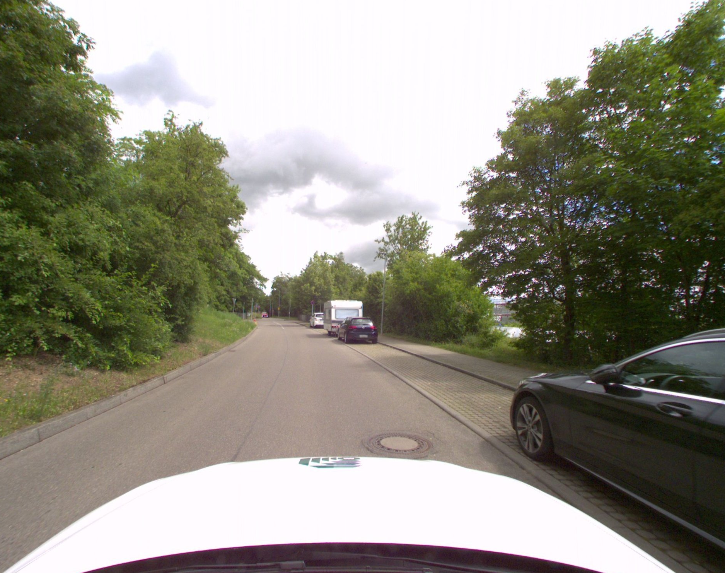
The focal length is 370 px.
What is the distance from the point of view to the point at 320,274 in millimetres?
44683

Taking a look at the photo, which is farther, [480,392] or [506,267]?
[506,267]

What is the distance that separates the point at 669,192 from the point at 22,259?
1194 cm

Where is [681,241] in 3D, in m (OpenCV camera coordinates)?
(6.29, -0.85, 8.29)

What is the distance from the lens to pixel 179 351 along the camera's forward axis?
37.9 ft

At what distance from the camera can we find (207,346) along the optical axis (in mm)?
14392

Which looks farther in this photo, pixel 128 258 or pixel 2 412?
pixel 128 258

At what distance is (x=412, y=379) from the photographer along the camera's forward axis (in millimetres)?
8819

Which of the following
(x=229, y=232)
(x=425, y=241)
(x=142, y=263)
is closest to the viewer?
(x=142, y=263)

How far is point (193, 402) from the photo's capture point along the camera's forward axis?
21.2 ft

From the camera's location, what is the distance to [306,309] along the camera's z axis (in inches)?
2727

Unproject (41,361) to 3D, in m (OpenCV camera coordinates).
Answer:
(-6.06, 1.38, 6.41)

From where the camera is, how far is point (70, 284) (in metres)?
6.52

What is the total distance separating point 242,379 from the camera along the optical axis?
351 inches

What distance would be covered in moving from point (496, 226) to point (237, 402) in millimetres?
8421

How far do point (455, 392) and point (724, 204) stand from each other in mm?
5436

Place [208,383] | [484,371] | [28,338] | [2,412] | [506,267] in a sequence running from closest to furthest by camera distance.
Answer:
[2,412] < [28,338] < [208,383] < [484,371] < [506,267]

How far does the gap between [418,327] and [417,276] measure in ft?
12.0

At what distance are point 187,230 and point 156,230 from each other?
5.48 ft

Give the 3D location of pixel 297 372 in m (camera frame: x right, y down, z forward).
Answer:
(-1.81, 2.35, 10.08)

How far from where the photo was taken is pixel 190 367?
1012 centimetres

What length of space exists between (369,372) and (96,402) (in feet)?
21.4
